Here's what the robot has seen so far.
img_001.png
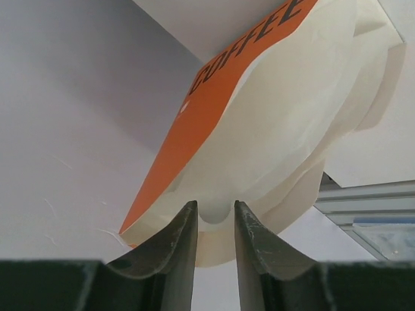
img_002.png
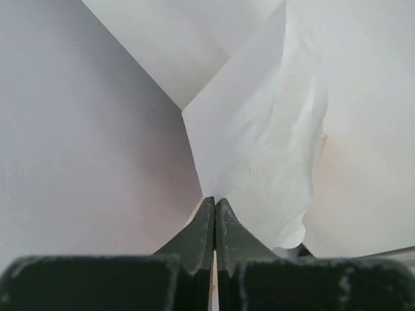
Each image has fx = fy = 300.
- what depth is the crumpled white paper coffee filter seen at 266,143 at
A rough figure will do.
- 0.16 m
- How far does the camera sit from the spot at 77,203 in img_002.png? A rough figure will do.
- 0.29 m
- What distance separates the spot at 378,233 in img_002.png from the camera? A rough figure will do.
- 0.29 m
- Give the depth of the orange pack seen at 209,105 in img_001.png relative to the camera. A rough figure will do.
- 0.15 m
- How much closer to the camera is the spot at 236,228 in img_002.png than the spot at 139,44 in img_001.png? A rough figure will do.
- 0.14 m
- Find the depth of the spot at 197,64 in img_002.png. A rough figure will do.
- 0.30 m
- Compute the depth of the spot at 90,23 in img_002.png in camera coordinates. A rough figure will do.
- 0.37 m
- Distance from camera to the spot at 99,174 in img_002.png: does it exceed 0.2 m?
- Yes
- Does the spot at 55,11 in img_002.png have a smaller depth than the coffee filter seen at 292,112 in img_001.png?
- No
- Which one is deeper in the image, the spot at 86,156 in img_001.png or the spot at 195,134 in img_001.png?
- The spot at 86,156 in img_001.png
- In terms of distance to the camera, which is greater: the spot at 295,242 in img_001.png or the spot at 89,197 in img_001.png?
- The spot at 295,242 in img_001.png
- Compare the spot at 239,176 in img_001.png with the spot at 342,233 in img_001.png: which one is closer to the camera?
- The spot at 239,176 in img_001.png
